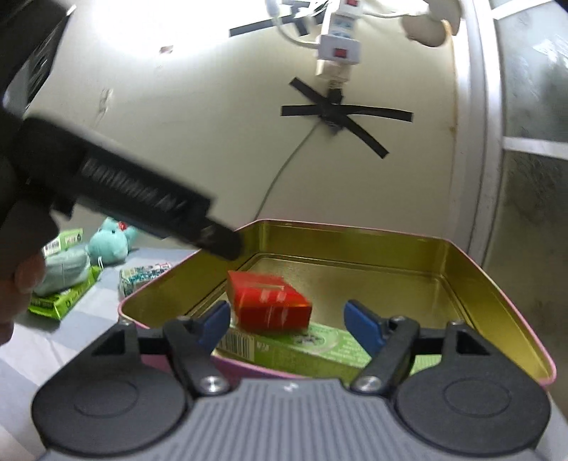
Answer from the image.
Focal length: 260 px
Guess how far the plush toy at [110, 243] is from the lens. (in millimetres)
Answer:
331 mm.
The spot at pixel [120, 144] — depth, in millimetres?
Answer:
411 mm.
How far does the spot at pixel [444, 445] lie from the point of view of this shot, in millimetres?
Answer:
33 mm.
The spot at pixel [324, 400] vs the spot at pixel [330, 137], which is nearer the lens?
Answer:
The spot at pixel [324, 400].
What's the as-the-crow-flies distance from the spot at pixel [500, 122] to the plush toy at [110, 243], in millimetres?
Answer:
717 mm.
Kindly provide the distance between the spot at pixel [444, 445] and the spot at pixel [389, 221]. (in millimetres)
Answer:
486 mm.
